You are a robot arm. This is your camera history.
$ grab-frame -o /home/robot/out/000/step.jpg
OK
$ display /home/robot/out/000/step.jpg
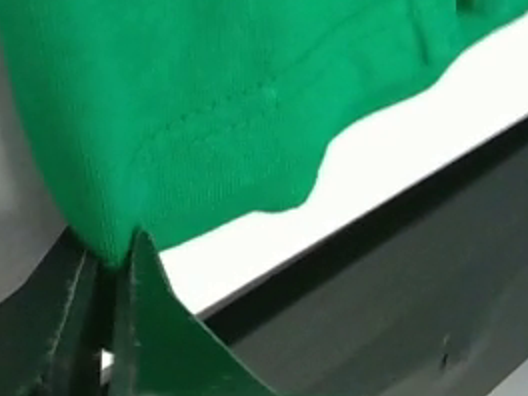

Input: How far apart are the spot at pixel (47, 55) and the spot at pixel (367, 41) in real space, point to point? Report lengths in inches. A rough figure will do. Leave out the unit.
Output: 3
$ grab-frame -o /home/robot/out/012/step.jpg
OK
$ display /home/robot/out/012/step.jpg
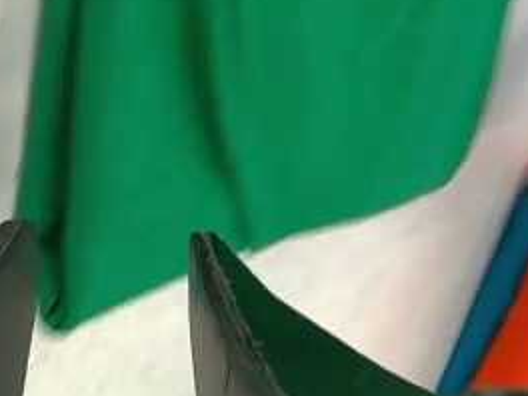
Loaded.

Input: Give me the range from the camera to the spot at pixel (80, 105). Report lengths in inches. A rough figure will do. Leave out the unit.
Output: 7
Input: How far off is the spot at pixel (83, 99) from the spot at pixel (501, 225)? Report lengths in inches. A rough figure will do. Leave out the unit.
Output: 16
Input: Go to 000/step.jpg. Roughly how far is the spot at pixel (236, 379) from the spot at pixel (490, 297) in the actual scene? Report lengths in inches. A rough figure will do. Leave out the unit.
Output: 10
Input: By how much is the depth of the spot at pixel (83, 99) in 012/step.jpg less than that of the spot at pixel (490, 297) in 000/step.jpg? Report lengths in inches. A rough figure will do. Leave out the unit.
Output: 6
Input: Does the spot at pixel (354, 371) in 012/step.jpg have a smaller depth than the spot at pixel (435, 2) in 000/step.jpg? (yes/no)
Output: Yes.
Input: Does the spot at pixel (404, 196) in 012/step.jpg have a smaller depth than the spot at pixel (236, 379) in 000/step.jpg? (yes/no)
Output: No.
